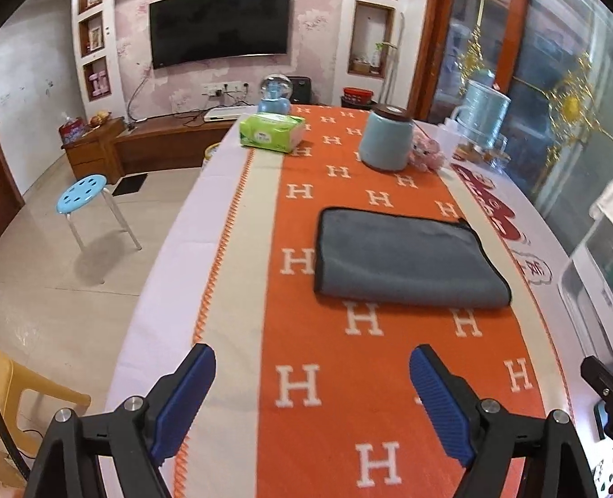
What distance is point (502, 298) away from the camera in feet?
1.07

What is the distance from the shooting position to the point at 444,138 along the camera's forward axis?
2.009ft

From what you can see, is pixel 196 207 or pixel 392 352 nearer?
pixel 392 352

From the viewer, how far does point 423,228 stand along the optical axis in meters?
0.45

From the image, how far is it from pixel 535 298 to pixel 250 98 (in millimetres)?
2278

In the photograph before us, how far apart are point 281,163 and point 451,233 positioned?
375 mm

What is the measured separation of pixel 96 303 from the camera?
3.690 feet

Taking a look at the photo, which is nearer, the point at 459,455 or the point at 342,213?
the point at 459,455

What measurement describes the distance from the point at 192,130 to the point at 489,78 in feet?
6.18

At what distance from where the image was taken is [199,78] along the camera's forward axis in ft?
6.03

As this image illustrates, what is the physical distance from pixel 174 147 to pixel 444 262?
211.4cm

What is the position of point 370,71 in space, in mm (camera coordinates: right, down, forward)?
(487, -1397, 1796)

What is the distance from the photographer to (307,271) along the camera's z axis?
0.37 meters

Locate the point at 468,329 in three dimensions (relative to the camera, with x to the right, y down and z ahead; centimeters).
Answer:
(22.0, 10.4, 31.8)

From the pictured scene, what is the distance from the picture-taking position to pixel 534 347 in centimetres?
29.3

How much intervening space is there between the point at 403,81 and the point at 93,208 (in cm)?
251.9

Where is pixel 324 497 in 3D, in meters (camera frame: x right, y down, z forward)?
(0.016, 0.227, 0.178)

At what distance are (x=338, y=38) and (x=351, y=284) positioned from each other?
205.9 cm

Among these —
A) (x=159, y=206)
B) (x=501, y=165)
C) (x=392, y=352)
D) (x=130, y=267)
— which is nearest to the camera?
(x=392, y=352)

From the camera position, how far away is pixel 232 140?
0.67m

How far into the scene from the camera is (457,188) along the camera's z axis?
1.918 feet

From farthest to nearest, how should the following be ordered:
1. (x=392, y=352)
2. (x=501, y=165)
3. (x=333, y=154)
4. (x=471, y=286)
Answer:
(x=501, y=165) → (x=333, y=154) → (x=471, y=286) → (x=392, y=352)

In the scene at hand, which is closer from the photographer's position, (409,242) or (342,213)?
(409,242)
